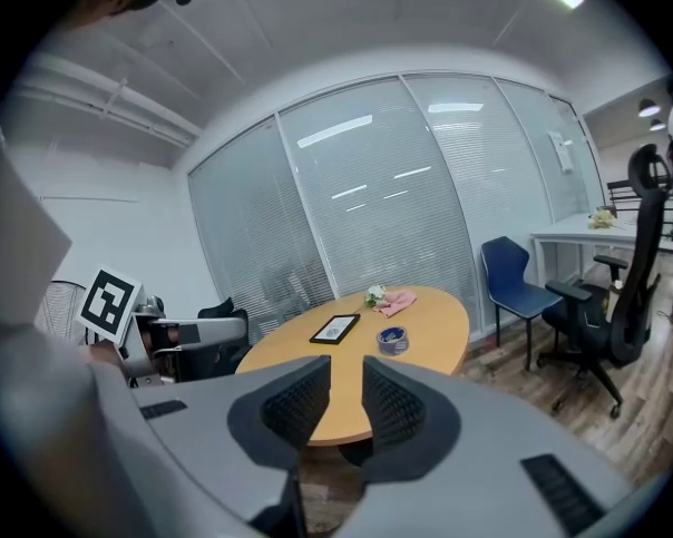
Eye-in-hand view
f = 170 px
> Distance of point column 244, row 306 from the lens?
Looks like 1.404 m.
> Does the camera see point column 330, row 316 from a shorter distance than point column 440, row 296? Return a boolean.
false
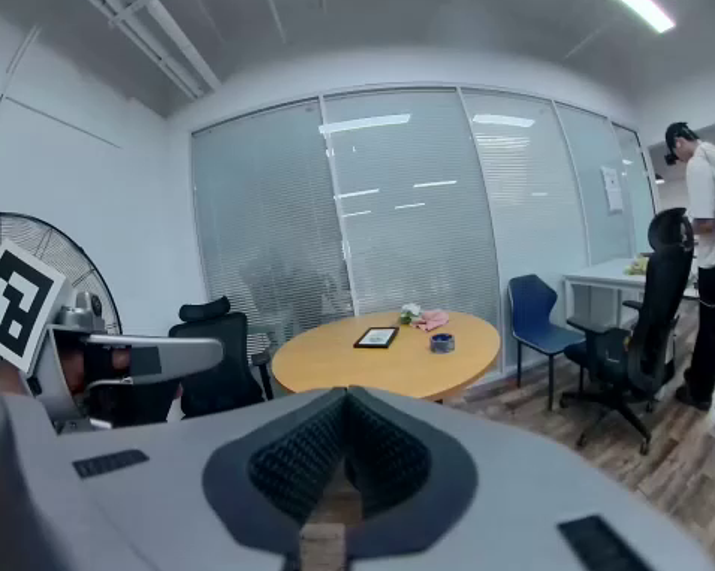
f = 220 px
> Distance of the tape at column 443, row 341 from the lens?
Looks like 0.762 m.
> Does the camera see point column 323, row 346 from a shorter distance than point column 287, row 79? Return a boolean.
true
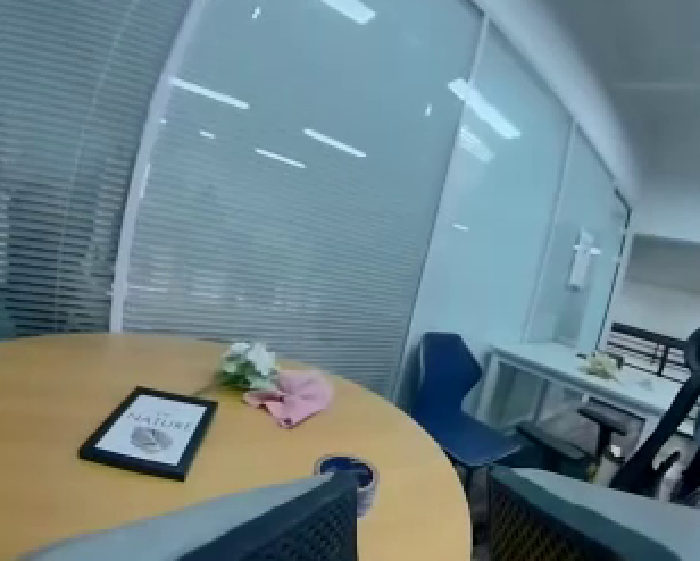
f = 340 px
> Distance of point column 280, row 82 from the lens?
Looks like 1.004 m.
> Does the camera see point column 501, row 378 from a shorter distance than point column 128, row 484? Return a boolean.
false
